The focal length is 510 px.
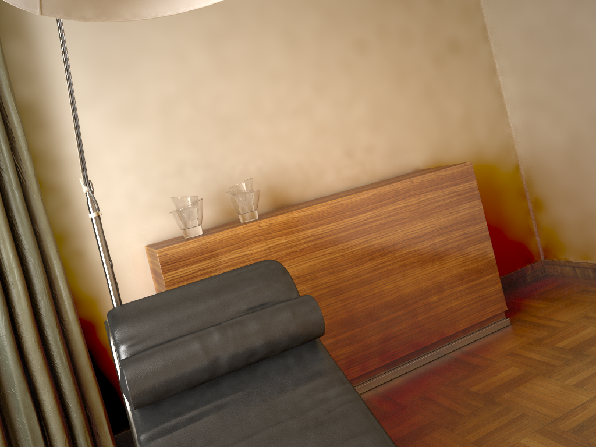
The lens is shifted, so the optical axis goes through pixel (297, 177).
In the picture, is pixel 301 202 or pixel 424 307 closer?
pixel 424 307

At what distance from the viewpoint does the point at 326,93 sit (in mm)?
2919

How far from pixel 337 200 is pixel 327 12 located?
1.20m

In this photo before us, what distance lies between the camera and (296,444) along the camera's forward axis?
126 centimetres

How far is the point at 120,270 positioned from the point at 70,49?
106 cm

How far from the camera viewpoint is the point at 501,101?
3424mm

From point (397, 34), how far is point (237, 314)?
2195mm

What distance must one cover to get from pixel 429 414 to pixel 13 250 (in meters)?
1.73

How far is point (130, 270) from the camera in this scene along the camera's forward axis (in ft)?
7.98

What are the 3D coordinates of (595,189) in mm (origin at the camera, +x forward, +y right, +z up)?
(2987, 1730, -71)

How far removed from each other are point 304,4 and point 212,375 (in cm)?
217

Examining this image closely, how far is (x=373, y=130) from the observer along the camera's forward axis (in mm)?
3021

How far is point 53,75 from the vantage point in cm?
237

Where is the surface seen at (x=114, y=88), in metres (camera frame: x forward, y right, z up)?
(2.47, -0.88, 0.43)

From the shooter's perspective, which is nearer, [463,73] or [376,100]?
[376,100]

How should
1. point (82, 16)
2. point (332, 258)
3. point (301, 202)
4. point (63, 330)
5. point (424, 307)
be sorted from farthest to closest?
point (301, 202) → point (424, 307) → point (332, 258) → point (63, 330) → point (82, 16)

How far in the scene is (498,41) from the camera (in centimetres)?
337

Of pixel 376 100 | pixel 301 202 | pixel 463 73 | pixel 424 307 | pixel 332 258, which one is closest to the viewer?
pixel 332 258

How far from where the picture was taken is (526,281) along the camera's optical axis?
3.37 meters

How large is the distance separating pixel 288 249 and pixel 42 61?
4.66ft

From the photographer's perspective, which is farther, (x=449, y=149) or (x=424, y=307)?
(x=449, y=149)

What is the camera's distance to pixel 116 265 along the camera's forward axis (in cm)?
241

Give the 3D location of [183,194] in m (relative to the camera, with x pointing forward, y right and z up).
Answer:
(2.56, -0.57, -0.08)
